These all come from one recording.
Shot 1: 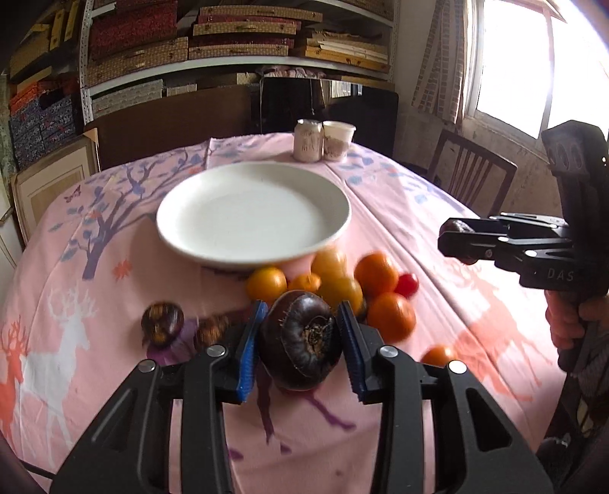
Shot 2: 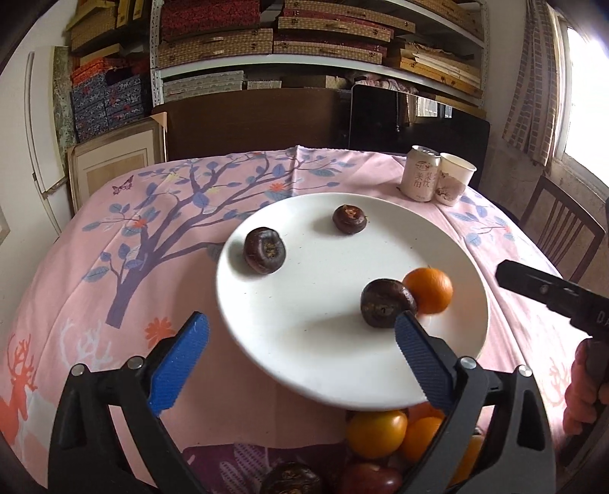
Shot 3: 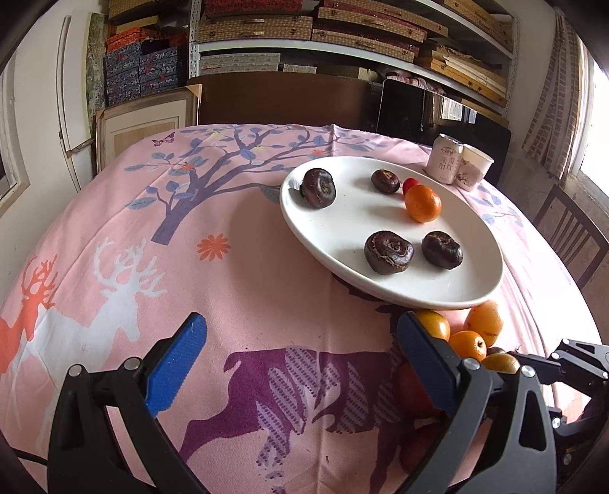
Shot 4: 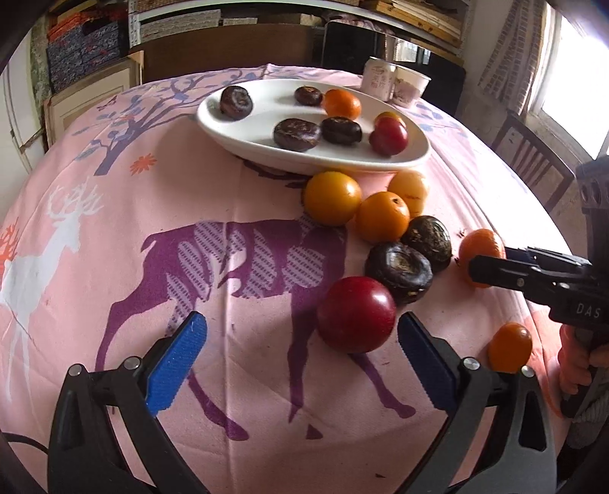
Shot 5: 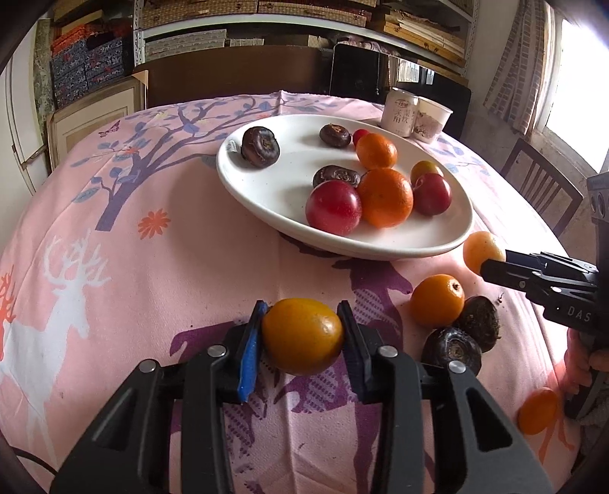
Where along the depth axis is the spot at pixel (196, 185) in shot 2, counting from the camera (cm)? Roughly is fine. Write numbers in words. thirty-eight centimetres
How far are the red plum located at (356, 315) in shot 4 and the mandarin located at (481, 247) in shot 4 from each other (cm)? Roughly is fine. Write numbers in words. eleven centimetres
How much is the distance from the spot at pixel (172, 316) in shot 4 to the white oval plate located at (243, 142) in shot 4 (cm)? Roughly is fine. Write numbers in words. twelve centimetres
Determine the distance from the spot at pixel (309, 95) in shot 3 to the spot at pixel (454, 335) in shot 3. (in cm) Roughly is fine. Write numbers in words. one hundred twelve centimetres
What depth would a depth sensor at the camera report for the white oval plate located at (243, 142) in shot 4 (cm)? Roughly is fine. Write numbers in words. fifteen centimetres
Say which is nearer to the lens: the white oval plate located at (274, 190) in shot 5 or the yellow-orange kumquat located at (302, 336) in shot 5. the yellow-orange kumquat
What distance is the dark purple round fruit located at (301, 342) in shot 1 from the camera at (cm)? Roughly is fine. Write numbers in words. nine centimetres
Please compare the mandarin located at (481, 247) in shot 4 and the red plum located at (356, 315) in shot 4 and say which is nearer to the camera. the red plum
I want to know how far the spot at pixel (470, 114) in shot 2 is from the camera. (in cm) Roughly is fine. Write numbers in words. ninety-one centimetres
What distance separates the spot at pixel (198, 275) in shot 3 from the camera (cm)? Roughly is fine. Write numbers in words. eighteen centimetres
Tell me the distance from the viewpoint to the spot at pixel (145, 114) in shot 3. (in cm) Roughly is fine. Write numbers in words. eighty-two centimetres
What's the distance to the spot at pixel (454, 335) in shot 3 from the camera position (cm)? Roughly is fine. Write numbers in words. thirteen centimetres
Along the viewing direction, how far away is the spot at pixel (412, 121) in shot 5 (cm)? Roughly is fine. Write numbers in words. thirty-six centimetres
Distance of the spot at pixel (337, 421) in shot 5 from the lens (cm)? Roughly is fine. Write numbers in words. ten centimetres
